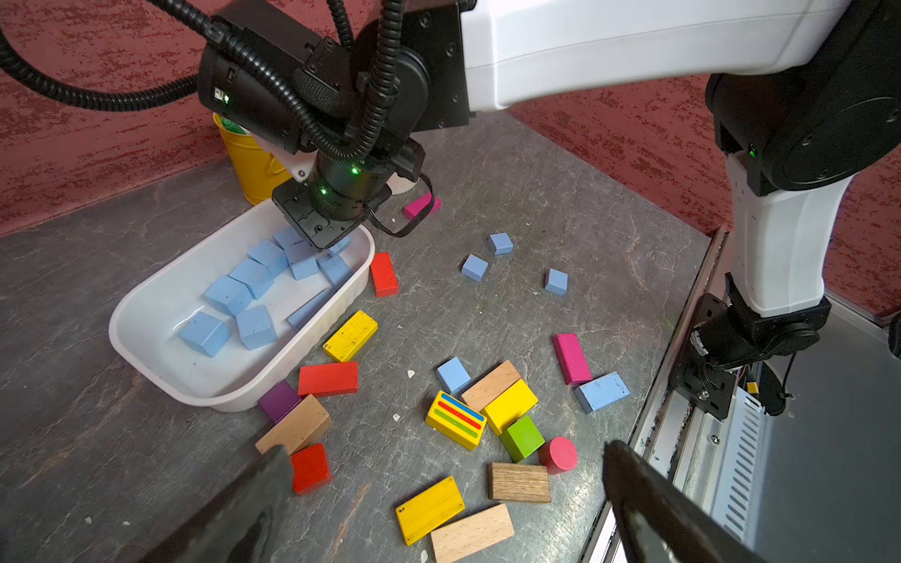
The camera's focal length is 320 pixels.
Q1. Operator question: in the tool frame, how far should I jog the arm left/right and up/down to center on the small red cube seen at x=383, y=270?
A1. You'd move 87mm to the left and 98mm down.

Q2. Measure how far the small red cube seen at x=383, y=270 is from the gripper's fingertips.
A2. About 353mm straight-line.

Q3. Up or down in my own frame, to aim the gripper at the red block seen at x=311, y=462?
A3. In the end effector's frame, the vertical direction toward the red block seen at x=311, y=462 is down.

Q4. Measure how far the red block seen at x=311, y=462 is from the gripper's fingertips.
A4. About 248mm straight-line.

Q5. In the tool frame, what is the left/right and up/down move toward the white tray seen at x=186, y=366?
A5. It's 277mm to the left and 142mm down in the gripper's frame.

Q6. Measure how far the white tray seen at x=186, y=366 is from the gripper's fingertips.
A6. About 369mm straight-line.

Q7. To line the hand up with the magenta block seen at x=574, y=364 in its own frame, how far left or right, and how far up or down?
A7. Go 159mm to the right and 181mm down.

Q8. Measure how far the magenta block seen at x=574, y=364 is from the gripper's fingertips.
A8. About 344mm straight-line.

